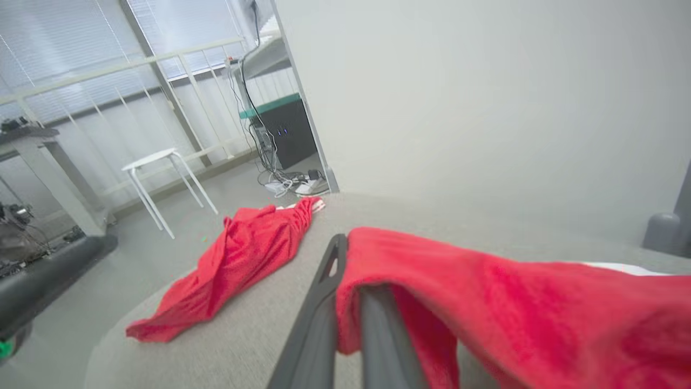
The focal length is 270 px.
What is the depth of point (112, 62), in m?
2.165
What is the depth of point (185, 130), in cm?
255.6
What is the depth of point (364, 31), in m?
0.660
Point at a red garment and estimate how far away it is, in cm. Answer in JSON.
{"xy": [252, 249], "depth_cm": 33.3}
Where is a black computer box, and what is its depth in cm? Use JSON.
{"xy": [284, 119], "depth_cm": 205.9}
